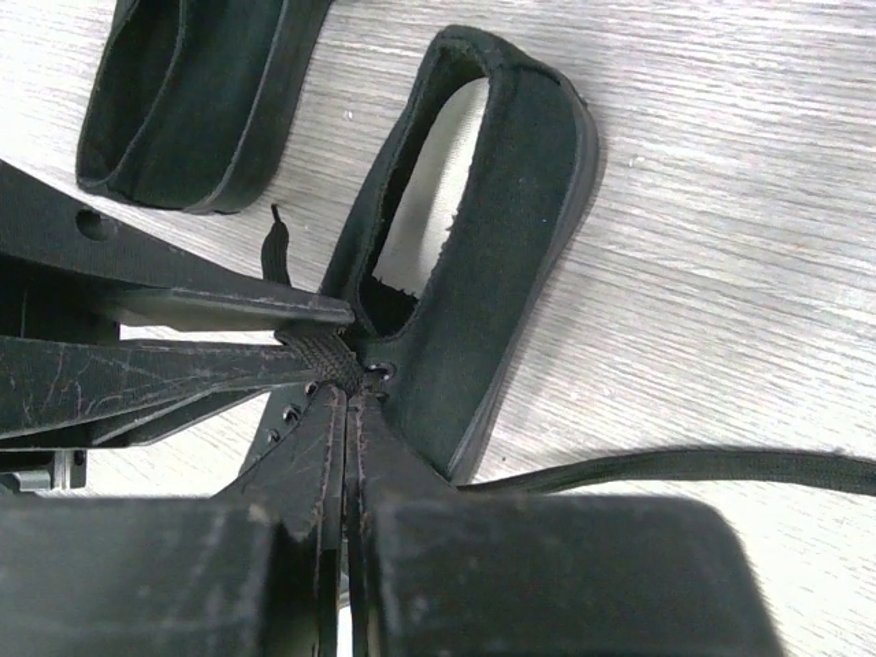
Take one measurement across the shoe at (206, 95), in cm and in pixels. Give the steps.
Real span ≈ 8.1 cm
Edges: (99, 65), (292, 120)
Span in the image = √((292 - 99)² + (120 - 65)²) = 201 px
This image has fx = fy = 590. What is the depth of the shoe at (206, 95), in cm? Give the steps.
Depth = focal length × real span / span in the image = 590 × 8.1 / 201 = 23.8 cm
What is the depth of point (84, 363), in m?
0.13
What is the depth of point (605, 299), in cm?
21.2
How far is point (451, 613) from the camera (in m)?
0.03
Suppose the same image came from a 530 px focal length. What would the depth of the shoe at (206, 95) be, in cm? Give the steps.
Depth = focal length × real span / span in the image = 530 × 8.1 / 201 = 21.4 cm
